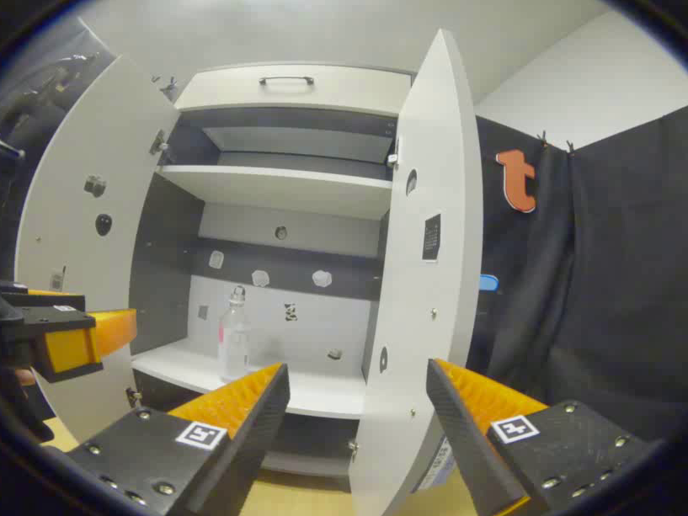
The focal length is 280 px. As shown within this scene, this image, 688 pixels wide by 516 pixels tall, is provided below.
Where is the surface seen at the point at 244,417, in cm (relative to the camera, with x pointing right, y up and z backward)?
(-4.1, -7.4, -8.7)

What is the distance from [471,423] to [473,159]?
0.197m

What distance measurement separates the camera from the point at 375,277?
680 mm

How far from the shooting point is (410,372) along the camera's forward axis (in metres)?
0.231

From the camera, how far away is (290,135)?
563 mm

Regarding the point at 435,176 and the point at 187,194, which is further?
the point at 187,194

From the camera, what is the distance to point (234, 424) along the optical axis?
80 millimetres

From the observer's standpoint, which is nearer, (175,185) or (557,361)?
(175,185)

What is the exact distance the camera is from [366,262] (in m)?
0.693

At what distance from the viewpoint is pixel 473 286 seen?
17.1 centimetres

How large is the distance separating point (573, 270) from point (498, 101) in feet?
4.617

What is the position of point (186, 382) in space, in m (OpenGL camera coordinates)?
(-0.307, -0.275, -0.405)

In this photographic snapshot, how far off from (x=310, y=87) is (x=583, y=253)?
3.464 ft

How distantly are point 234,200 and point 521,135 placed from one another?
106.9 cm

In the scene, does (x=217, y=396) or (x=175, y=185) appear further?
(x=175, y=185)

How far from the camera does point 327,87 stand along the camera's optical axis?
0.439m

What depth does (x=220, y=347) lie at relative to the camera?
43.9 cm

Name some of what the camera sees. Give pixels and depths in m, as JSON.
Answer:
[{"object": "bottle", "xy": [232, 336], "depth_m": 0.434}]
